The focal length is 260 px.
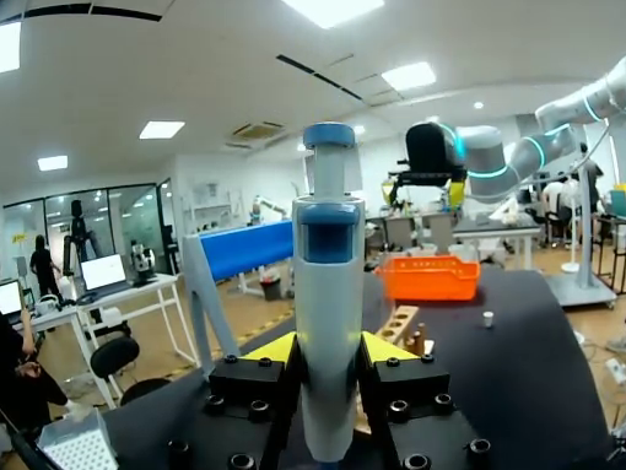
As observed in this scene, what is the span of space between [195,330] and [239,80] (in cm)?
285.7

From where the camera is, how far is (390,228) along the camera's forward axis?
13.565 feet

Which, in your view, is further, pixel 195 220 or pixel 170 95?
pixel 195 220

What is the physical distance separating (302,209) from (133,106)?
132.81 inches

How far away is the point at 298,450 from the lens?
239 millimetres

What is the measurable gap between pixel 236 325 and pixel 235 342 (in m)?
2.466

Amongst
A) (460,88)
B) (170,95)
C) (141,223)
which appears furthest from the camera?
(141,223)

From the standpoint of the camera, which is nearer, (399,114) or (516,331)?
(516,331)

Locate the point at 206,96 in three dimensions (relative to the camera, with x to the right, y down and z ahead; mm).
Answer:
(-1290, -1655, 2622)

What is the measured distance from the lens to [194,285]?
341 mm

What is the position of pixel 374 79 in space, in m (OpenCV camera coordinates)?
(0.763, -1.992, 2.829)

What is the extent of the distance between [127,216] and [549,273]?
7394 mm

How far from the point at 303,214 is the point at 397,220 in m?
4.202

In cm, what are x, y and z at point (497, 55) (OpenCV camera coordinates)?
(213.2, -213.9, 192.9)

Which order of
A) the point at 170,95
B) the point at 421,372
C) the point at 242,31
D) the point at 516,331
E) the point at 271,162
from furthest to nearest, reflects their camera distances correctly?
1. the point at 271,162
2. the point at 170,95
3. the point at 242,31
4. the point at 516,331
5. the point at 421,372

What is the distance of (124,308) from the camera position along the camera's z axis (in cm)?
318.6

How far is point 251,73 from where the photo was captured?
7.676 ft

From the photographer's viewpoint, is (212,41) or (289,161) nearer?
(212,41)

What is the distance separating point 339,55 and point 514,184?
2493mm

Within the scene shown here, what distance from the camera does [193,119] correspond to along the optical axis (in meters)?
3.164

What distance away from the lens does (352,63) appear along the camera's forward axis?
2.413m

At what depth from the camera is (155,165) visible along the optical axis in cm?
474.2

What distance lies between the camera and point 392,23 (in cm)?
167.4
